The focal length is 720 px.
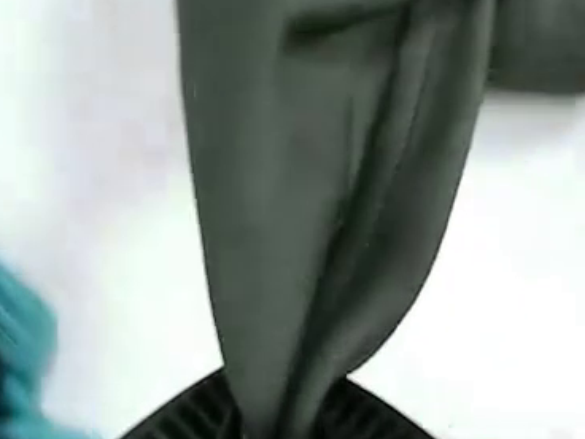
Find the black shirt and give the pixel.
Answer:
[321, 180]

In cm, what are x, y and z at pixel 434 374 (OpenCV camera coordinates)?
(4.8, 5.2, 23.6)

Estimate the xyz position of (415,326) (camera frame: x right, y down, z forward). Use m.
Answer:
(0.041, 0.035, 0.233)

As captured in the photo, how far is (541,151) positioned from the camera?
0.216 metres

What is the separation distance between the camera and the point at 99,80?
231mm

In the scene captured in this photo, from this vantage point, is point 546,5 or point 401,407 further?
point 401,407

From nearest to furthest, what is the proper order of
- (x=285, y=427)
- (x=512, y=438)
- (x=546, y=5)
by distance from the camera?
(x=285, y=427) < (x=546, y=5) < (x=512, y=438)

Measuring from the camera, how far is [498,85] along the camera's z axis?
214 millimetres

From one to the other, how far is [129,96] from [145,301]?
68mm

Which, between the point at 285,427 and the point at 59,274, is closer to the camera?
the point at 285,427

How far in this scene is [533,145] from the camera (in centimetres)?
21.6

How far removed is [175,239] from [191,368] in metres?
0.046

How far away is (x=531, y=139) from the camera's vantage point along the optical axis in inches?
8.49

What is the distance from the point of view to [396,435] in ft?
0.349

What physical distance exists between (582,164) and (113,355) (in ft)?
0.549

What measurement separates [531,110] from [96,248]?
14.6 centimetres

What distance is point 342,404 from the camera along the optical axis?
11.7 cm

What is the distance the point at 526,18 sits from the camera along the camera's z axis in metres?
0.191
